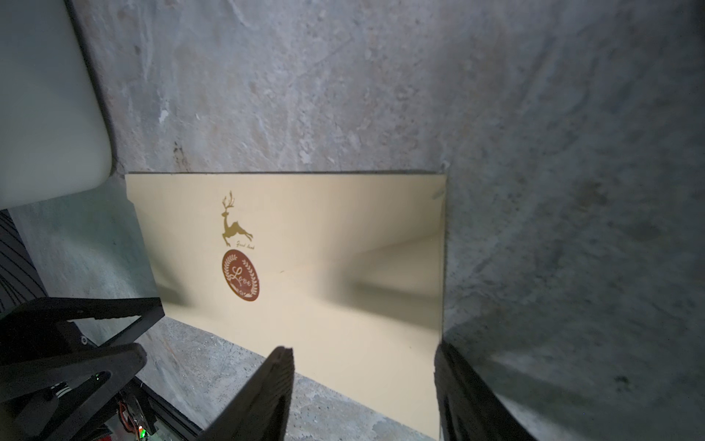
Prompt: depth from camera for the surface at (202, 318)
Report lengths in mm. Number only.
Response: 178

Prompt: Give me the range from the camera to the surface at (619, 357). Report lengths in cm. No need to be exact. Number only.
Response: 7

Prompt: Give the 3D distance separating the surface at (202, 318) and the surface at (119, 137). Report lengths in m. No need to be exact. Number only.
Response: 0.12

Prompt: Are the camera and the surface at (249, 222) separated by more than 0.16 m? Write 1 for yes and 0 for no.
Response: 0

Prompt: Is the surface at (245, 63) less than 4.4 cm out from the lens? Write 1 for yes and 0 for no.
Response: 0

